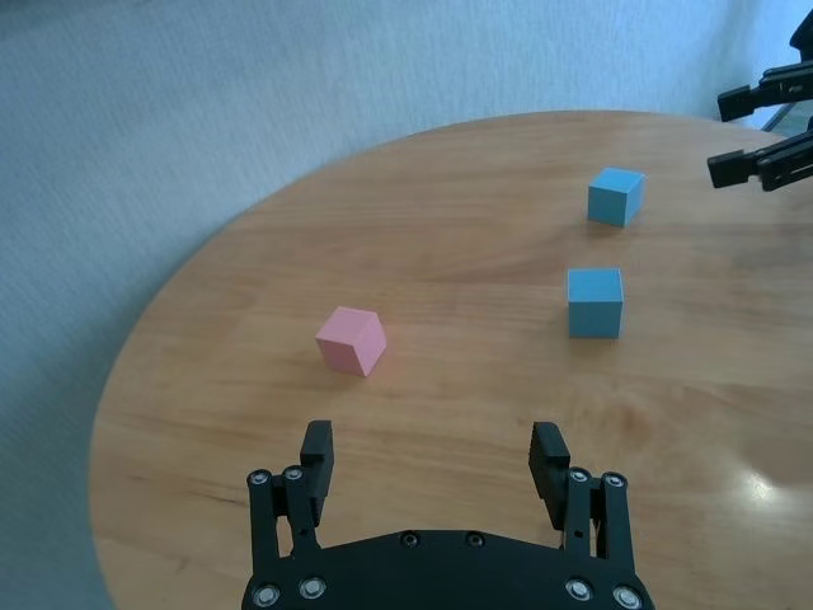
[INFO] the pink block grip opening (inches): 1.8
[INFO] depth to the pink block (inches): 12.0
